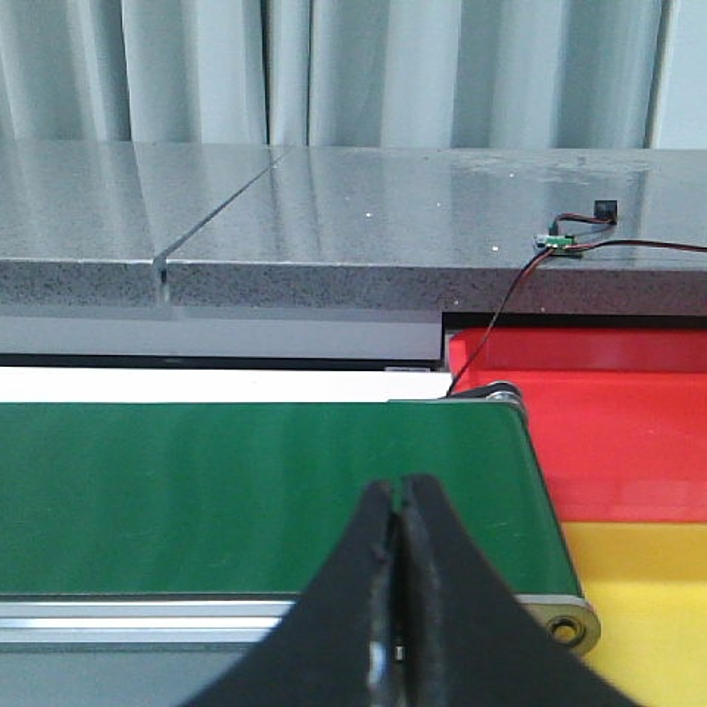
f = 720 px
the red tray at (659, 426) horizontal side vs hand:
Right.
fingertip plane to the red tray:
368 millimetres.
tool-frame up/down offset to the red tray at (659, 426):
Down: 172 millimetres.
